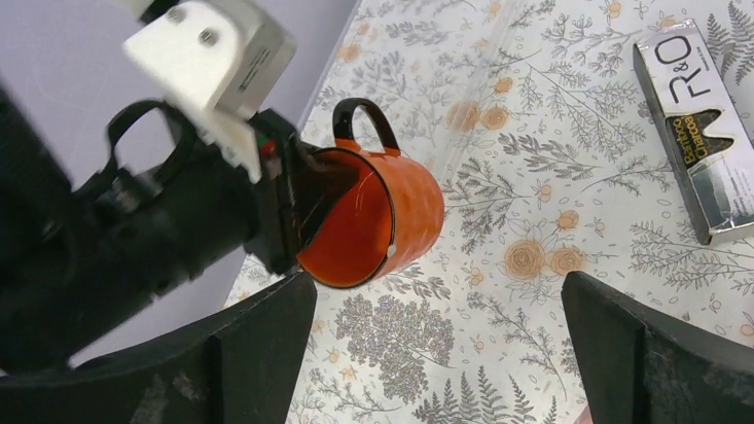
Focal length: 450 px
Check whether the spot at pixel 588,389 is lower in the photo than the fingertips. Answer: yes
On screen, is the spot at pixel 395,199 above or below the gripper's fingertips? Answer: above
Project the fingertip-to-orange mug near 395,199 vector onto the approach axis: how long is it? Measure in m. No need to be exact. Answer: 0.10
